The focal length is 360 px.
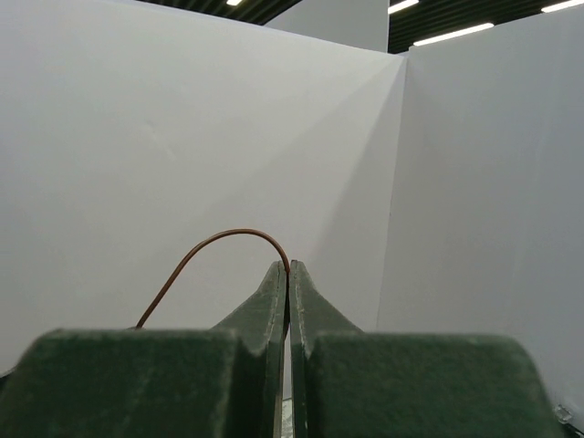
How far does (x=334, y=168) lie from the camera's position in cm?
93.7

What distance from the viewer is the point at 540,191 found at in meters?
0.691

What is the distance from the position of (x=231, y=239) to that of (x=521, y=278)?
2.093ft

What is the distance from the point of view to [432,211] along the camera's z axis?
92.4cm

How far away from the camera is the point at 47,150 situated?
2.173 ft

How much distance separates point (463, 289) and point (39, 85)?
98.1 cm

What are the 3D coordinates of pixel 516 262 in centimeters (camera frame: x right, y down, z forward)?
(46.8, 8.2, 74.0)

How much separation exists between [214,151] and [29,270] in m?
0.437

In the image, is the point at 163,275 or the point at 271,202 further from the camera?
the point at 271,202

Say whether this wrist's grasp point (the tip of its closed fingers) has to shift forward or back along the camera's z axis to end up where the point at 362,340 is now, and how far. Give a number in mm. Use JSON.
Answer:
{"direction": "back", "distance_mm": 116}

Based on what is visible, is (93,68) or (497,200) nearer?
(93,68)

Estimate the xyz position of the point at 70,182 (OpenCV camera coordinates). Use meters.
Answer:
(-0.430, -0.080, 0.690)

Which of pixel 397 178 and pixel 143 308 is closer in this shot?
pixel 143 308

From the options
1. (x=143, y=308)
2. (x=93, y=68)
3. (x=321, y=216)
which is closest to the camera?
(x=93, y=68)

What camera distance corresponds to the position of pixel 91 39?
652 millimetres

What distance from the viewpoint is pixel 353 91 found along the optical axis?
2.981 feet

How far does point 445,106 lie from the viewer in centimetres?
86.8

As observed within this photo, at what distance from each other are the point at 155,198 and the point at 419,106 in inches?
27.56

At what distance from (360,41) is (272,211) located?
57.2 centimetres

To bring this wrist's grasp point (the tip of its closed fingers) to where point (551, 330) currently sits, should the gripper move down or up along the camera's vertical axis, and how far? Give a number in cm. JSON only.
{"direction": "down", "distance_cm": 18.9}

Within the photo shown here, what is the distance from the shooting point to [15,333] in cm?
71.1

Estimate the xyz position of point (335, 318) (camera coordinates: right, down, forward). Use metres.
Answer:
(0.010, 0.023, 0.087)

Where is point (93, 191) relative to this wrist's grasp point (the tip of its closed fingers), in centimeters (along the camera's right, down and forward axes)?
(-39.6, -8.3, 56.3)

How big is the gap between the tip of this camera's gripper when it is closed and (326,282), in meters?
0.889

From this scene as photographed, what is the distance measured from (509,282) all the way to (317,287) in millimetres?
471

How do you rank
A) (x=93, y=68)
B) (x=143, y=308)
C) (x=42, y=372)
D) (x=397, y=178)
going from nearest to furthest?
(x=42, y=372) < (x=93, y=68) < (x=143, y=308) < (x=397, y=178)

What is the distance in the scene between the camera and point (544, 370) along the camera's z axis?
700mm
